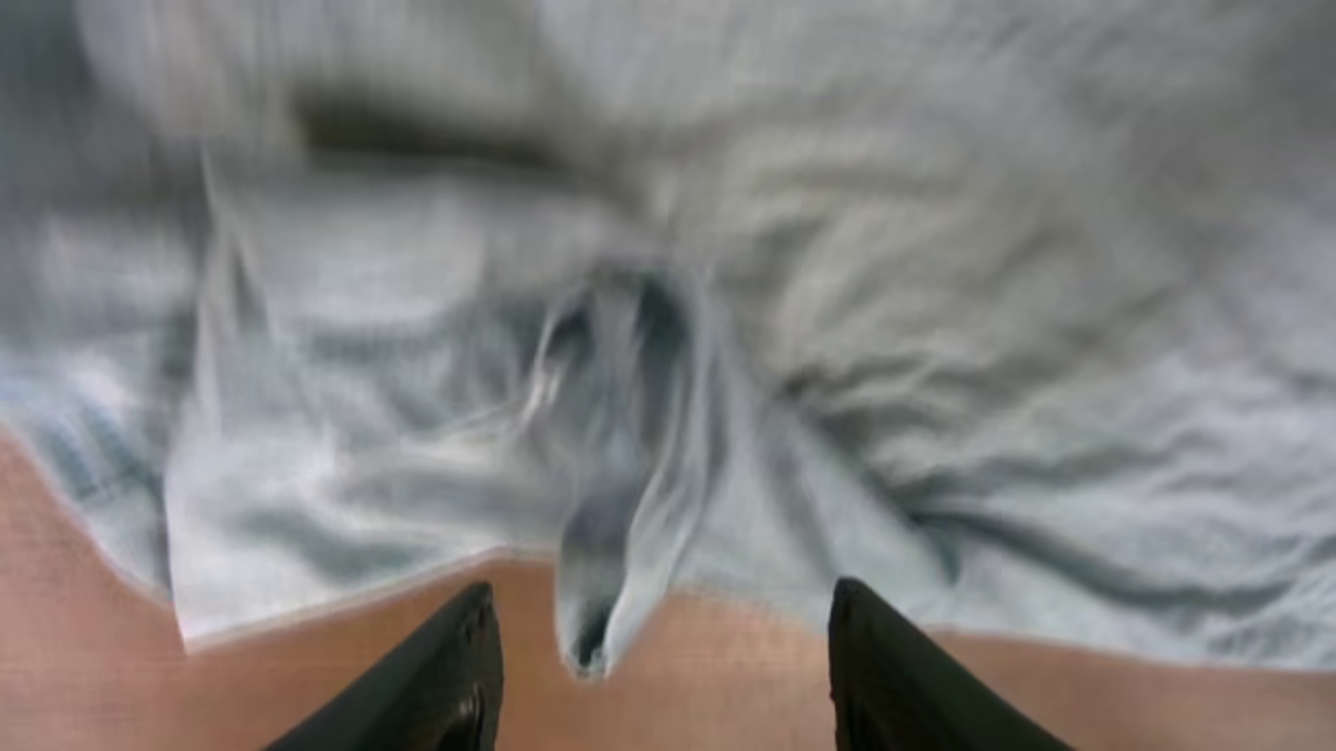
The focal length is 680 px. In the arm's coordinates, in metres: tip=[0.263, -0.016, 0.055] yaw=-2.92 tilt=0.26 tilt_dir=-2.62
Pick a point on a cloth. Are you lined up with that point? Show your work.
Cloth: at (879, 332)
Going straight down, the gripper lands at: (598, 436)
Offset right in the picture ≈ 0.070 m
Offset up in the picture ≈ 0.017 m
Picture right, in the arm's axes = (cos(yaw), sin(yaw)) = (cos(-2.92), sin(-2.92)) = (-0.976, -0.220)
Picture up, in the arm's axes = (-sin(yaw), cos(yaw)) = (0.220, -0.976)
Move = offset right × picture right + offset up × picture up = 0.070 × (-0.976, -0.220) + 0.017 × (0.220, -0.976) = (-0.065, -0.032) m
Goal = tip + move = (0.263, -0.016) + (-0.065, -0.032) = (0.198, -0.048) m
Length of the move = √((-0.065)² + (-0.032)²) = 0.072 m
Lined up (within 0.02 m)? 0.072 ≥ 0.02, so no
